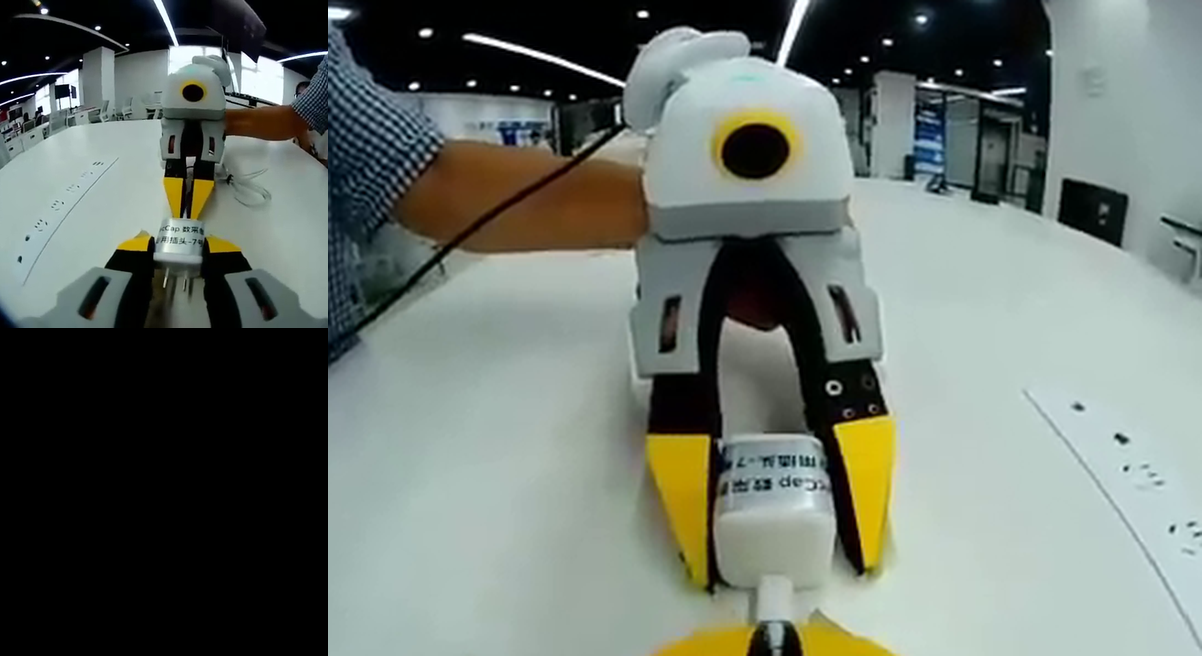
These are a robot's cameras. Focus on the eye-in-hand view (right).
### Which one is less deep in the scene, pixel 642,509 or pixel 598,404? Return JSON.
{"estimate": "pixel 642,509"}

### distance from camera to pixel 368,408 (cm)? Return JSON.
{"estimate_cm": 22}

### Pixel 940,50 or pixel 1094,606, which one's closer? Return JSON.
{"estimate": "pixel 1094,606"}

